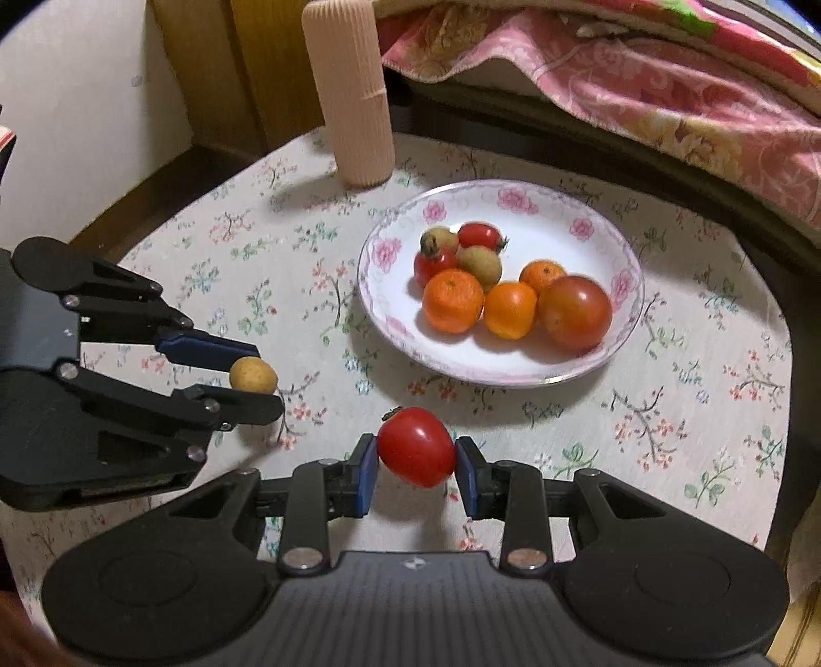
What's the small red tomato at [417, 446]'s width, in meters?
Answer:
My estimate is 0.033m.
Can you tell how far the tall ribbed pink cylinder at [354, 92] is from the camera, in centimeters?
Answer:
25.5cm, roughly.
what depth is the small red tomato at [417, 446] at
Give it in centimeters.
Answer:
Maybe 13.1cm.
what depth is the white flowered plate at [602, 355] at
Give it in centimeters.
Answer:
Roughly 17.9cm from the viewpoint.
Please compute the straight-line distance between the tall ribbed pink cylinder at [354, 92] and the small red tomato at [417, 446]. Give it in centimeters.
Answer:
I'd say 28.0cm.
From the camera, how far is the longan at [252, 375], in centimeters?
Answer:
I'd estimate 17.0cm.
